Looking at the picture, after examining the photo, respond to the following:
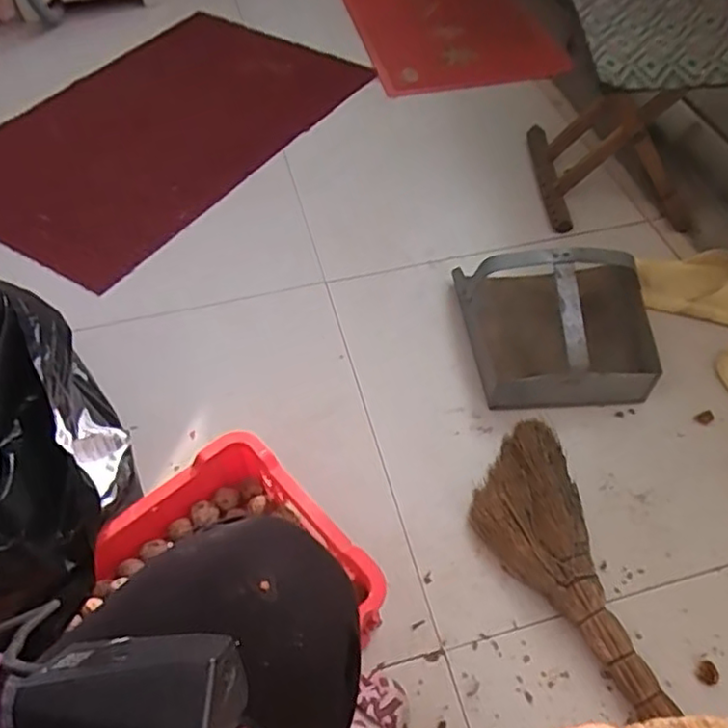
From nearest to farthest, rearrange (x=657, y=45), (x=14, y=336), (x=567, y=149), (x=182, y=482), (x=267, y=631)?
(x=267, y=631)
(x=14, y=336)
(x=182, y=482)
(x=657, y=45)
(x=567, y=149)

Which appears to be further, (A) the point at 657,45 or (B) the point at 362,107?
(B) the point at 362,107

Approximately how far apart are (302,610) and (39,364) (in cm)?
39.6

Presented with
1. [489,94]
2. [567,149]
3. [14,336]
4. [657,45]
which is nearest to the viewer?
[14,336]

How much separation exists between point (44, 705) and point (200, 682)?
2.12 inches

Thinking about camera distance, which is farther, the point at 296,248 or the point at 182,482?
the point at 296,248

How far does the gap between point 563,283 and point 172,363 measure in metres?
0.608

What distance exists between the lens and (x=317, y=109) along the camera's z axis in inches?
53.91

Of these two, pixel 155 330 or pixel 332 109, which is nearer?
pixel 155 330

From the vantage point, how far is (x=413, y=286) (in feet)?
3.505

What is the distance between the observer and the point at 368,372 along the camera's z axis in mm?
969

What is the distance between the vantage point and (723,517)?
80.9 centimetres

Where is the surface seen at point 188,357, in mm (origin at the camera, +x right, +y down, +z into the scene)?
(-277, -10, 1023)

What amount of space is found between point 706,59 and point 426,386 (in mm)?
621

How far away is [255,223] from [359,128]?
1.291 feet

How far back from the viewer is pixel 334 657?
12.15 inches

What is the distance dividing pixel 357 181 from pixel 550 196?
38.2cm

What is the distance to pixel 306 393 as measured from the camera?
95.9cm

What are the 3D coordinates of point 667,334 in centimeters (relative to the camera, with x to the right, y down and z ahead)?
(47.5, -4.7, 99.3)

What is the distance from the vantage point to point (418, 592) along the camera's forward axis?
2.487 ft

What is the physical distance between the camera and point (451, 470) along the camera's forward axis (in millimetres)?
850

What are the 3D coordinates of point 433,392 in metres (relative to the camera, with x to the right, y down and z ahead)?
(0.101, 0.042, 0.934)

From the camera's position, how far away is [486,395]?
911mm
